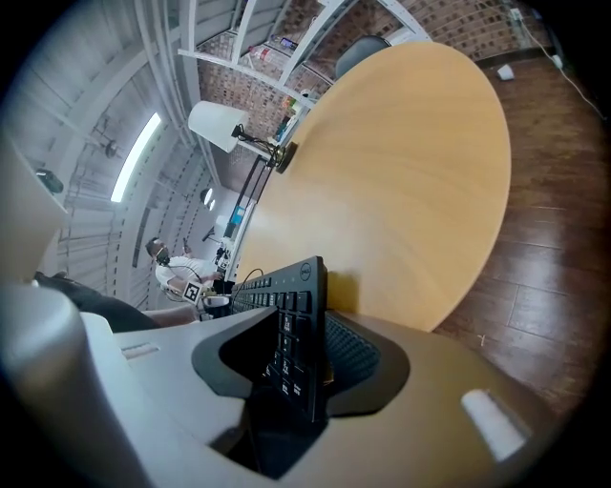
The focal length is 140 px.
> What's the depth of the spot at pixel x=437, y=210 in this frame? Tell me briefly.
Maybe 2.7 in.
